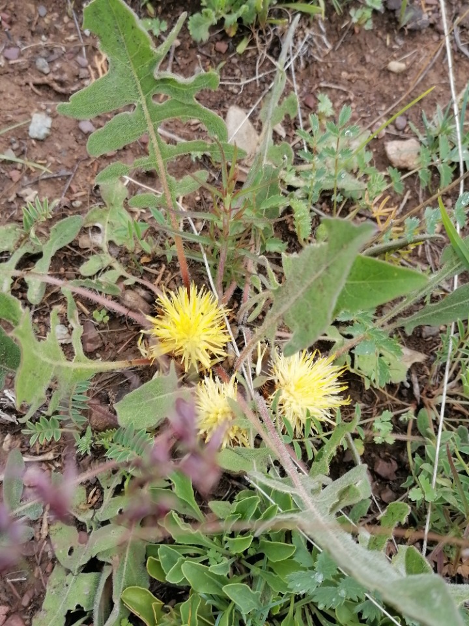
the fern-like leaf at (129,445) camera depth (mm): 312
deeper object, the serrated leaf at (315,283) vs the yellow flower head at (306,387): yellow flower head
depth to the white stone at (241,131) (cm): 40
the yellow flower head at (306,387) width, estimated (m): 0.04
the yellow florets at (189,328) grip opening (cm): 4
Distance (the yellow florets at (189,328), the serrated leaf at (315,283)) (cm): 8
